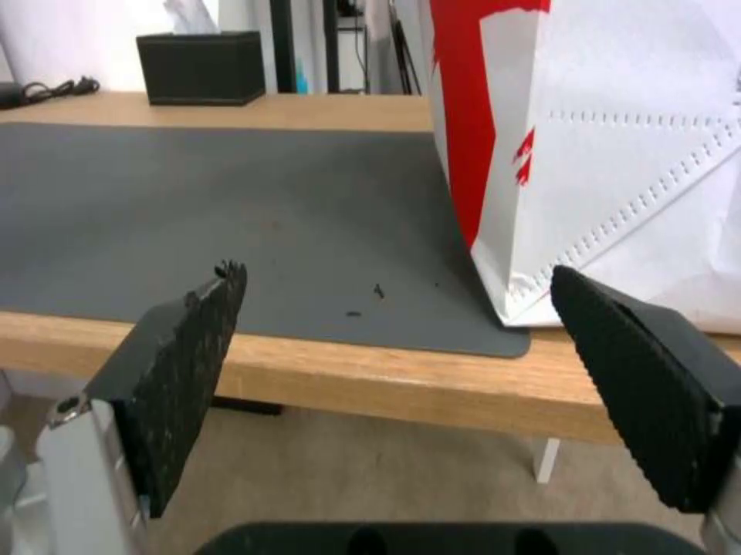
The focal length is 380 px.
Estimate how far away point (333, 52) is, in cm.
142.3
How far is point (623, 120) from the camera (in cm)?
19.0
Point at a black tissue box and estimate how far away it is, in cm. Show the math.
Location: (212, 70)
Edges: (143, 71), (262, 67)
Span in the image = √((262 - 143)² + (71 - 67)²) = 119 px
True span ≈ 23.0 cm
Depth = focal length × true span / span in the image = 380 × 23.0 / 119 = 73.4 cm
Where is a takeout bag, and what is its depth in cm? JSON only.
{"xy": [587, 116], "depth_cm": 19.3}
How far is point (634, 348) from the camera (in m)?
0.089
